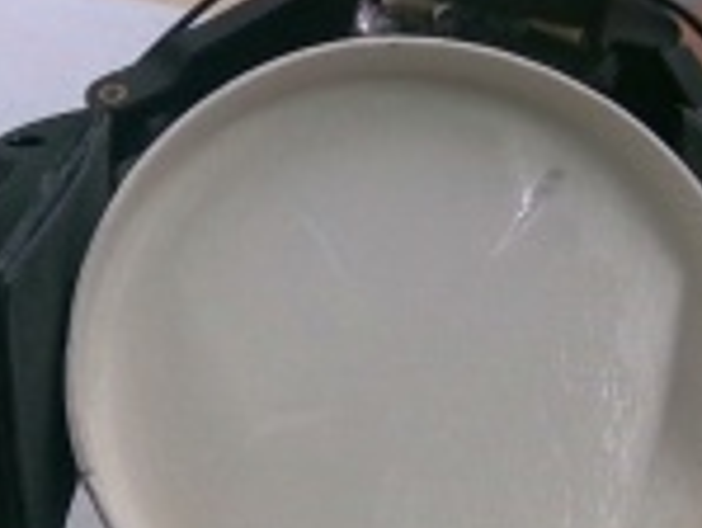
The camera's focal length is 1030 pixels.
[request] Where along the depth axis is the spot at <624, 25>, counting from the camera? Give it in metres.
[reply] 0.193 metres
[request] i need the depth for the spot at <176, 384>
Give it in metres.
[reply] 0.090 metres
[request] Work out how far the spot at <2, 299> is from the camera's viewpoint. Give it in metres.
[reply] 0.076 metres
[request] If I'm looking through this camera, how far away is the spot at <497, 91>? Give it in metres.
[reply] 0.100 metres
[request] Kindly provide the distance between the spot at <624, 25> and the spot at <605, 271>. Give it in metres.
[reply] 0.111 metres
[request] Please report the distance between the lens and the spot at <223, 318>. Give it in metres.
[reply] 0.093 metres
[request] distance camera the spot at <299, 431>
Give it in metres.
[reply] 0.091 metres
